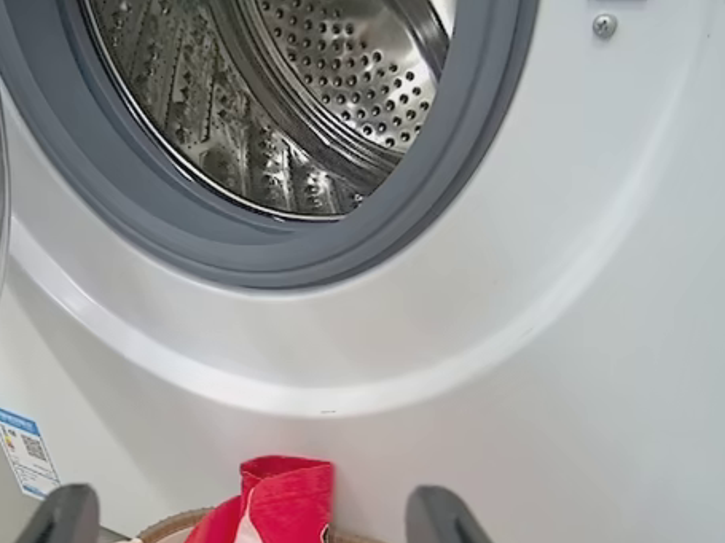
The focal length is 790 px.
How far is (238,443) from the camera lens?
512mm

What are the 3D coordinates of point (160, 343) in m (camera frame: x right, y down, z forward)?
(-0.139, 0.048, 0.524)

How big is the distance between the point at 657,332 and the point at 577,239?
0.052 m

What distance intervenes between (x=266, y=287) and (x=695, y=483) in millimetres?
243

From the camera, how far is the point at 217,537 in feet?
1.562

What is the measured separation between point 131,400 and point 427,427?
0.754 ft

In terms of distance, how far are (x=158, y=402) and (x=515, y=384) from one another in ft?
0.840

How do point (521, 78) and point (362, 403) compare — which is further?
point (362, 403)

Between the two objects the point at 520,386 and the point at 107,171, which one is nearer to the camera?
the point at 520,386

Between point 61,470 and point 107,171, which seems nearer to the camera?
point 107,171

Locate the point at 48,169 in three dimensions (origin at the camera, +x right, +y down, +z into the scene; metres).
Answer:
(-0.207, -0.069, 0.505)

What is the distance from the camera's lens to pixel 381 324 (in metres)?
0.440

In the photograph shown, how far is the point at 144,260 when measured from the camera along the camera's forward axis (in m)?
0.501

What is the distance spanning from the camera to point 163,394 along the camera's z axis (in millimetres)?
524

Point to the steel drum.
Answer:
(292, 15)

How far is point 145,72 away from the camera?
53.1 cm

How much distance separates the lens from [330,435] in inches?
18.49

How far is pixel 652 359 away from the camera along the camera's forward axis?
0.363m

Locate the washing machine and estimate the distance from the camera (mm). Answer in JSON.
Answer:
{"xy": [641, 289], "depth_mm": 352}
